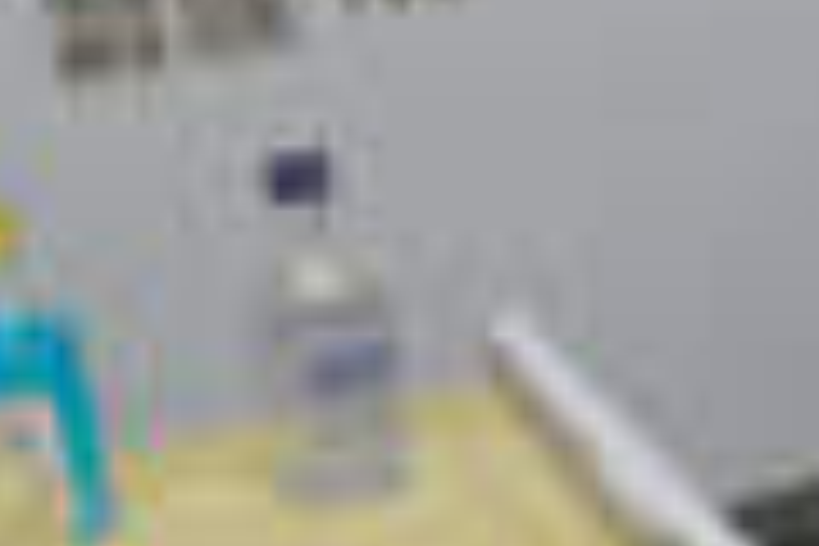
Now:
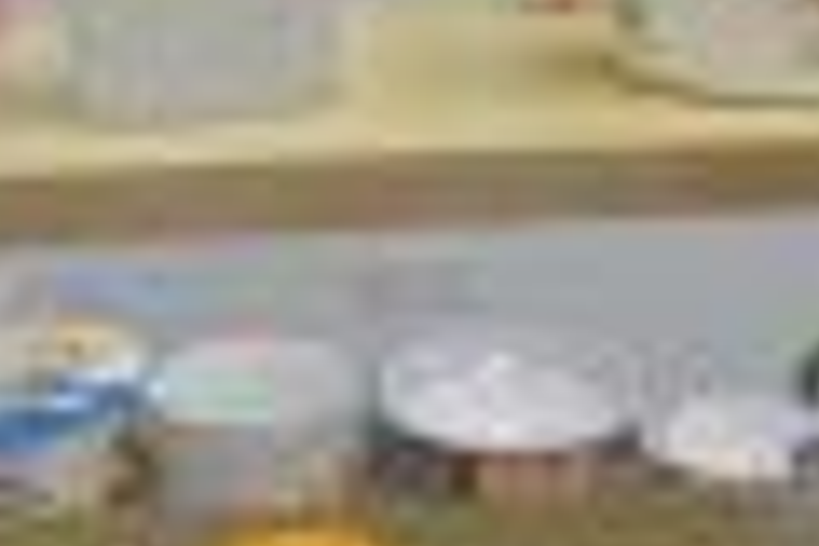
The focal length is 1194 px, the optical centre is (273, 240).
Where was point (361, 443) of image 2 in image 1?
out of view
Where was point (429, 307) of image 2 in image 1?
hidden
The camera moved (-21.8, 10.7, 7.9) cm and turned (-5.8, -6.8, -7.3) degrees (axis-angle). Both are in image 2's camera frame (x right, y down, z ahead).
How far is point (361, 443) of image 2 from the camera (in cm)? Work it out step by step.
Same point in image 1: out of view, so can't triangulate
Depth ≈ 64.8 cm
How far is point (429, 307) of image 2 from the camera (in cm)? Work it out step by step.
Same point in image 1: hidden, so can't triangulate
Depth ≈ 210.7 cm
